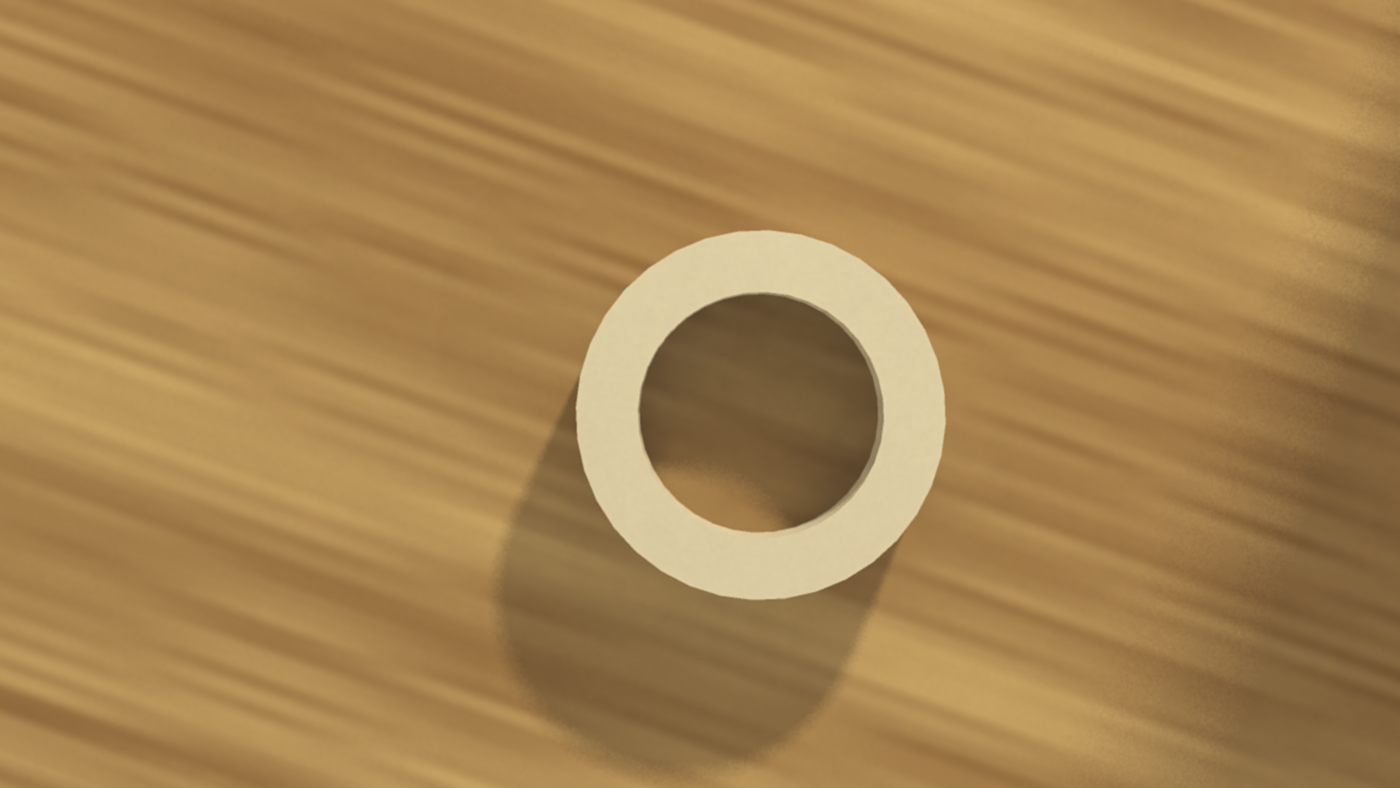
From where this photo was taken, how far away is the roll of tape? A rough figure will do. 588 millimetres.
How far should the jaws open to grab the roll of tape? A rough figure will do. 48 millimetres.
